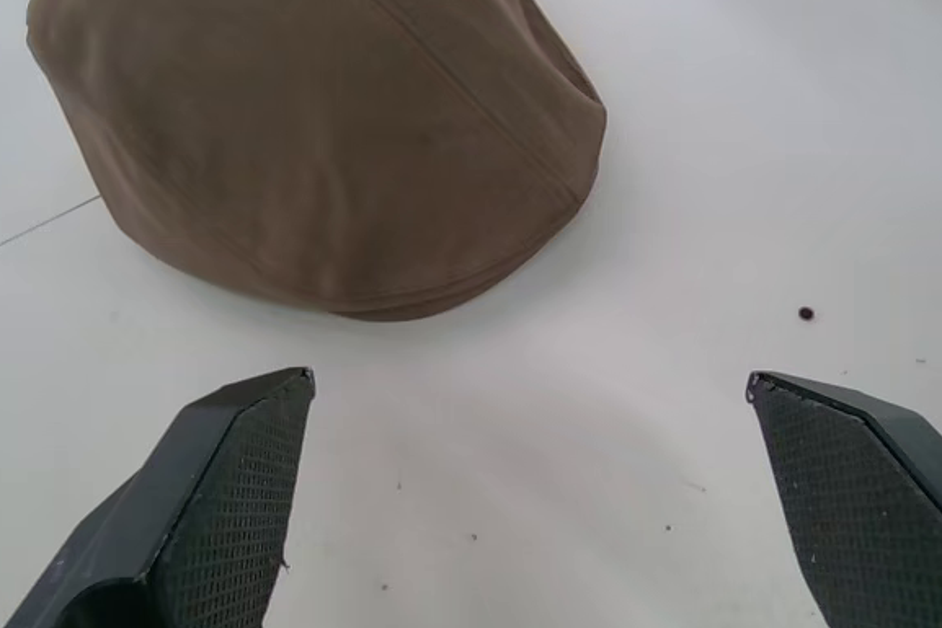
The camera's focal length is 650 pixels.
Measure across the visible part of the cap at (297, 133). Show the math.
True size ≈ 21.0 cm
Edges: (72, 133), (603, 133)
Size in the image = 603 - 72 = 531 px
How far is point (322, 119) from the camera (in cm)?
21.8
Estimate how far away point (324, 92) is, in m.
0.217
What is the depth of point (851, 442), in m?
0.077
